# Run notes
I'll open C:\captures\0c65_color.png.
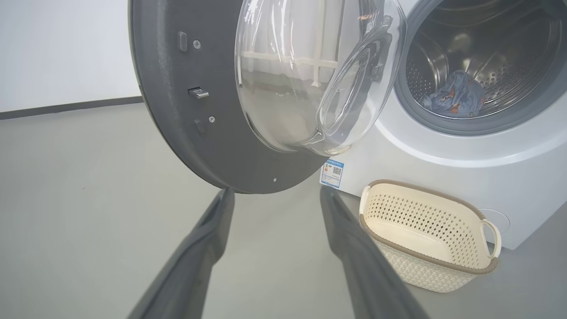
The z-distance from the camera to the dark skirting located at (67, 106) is 1.341 m.
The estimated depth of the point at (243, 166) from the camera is 0.294 m.
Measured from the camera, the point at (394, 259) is 0.438 m away.
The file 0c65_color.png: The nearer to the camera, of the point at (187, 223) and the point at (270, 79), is the point at (270, 79).
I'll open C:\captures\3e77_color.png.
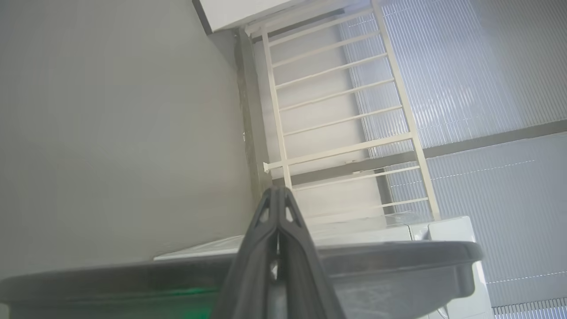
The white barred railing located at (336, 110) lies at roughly 1.126 m from the camera.
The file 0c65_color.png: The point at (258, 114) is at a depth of 0.264 m.
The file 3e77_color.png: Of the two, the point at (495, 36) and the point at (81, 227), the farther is the point at (495, 36).
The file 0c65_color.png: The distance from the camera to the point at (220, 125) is 0.237 m.
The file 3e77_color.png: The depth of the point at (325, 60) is 1.220 m.
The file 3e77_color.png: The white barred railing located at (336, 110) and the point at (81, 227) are 1.062 m apart.
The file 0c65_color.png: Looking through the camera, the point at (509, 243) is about 0.524 m away.
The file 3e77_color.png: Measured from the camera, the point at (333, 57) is 1.220 m away.
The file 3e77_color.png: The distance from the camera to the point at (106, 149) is 0.529 m.
